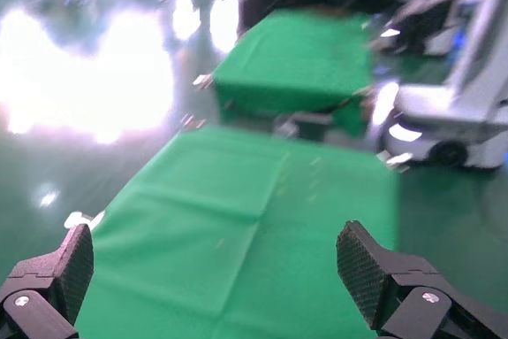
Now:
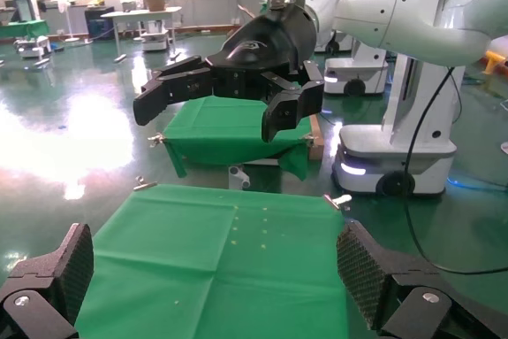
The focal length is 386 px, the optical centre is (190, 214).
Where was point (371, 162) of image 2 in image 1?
[426, 127]
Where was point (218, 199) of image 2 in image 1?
[266, 147]
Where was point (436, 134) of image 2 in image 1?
[505, 102]
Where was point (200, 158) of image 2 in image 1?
[246, 106]
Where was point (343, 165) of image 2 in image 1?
[393, 129]
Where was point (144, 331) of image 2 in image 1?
[186, 269]
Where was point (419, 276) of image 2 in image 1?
on the gripper
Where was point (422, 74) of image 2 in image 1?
[503, 31]
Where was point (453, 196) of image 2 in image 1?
out of view
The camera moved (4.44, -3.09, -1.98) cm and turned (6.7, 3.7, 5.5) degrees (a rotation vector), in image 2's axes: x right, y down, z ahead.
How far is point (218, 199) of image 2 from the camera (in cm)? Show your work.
In image 1: (266, 147)
Lens distortion: small
With the camera's turn undone = (266, 147) rotated by (-6.7, -3.7, -5.5) degrees = (235, 188)
Parallax in x = 235 − 218 = 17 px
Pixels from centre = 235 − 190 = 45 px
Depth = (focal length × move right − pixels from centre × move ahead) / parallax = (386 × 4.44 − 45 × (-1.98)) / 17 = (1713.84 − (-89.1)) / 17 = 1802.94 / 17 = 106.1 cm
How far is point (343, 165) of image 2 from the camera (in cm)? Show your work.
In image 1: (393, 129)
Lens distortion: small
With the camera's turn undone = (393, 129) rotated by (-6.7, -3.7, -5.5) degrees = (352, 160)
Parallax in x = 352 − 343 = 9 px, too small to triangulate
Depth ≈ 209.4 cm
